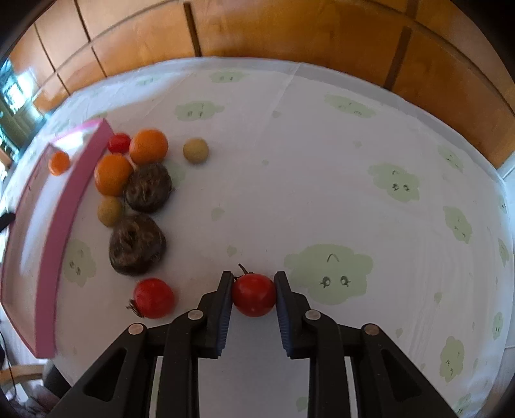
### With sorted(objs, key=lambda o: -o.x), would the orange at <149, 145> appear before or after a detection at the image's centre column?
After

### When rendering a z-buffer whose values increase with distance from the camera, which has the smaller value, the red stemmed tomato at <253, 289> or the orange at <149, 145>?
The red stemmed tomato

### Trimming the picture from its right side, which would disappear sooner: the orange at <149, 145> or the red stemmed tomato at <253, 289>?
The red stemmed tomato

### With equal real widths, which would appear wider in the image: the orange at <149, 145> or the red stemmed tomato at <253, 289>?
The red stemmed tomato

